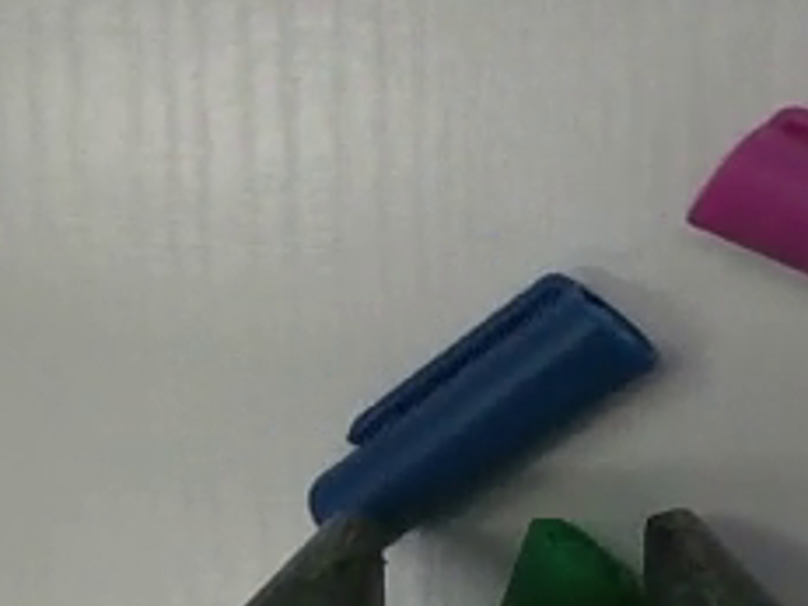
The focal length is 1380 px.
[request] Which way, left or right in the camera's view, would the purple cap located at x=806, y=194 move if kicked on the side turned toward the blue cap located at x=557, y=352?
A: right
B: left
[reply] A
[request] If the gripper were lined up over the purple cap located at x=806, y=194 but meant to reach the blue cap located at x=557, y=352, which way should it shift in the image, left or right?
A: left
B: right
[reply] A
